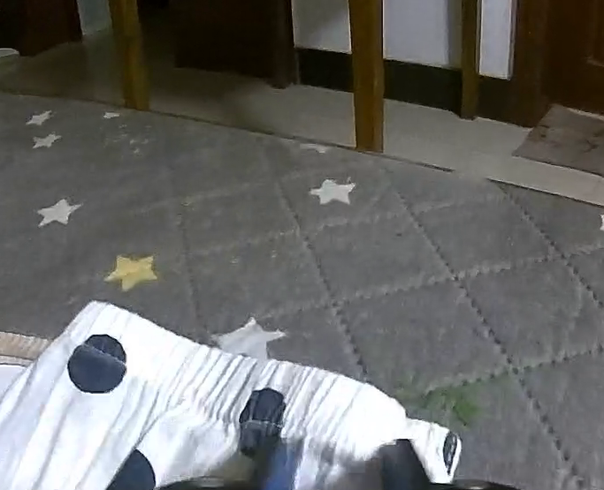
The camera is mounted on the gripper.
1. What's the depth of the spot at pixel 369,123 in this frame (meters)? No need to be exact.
About 1.39 m.
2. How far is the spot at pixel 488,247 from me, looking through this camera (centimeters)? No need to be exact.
About 28 cm.
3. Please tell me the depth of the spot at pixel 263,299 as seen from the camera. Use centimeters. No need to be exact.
About 26 cm.
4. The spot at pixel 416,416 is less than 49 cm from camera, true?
Yep.
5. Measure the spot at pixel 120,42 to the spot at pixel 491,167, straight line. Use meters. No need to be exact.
About 1.06 m.
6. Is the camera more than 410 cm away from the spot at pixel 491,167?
Nope.
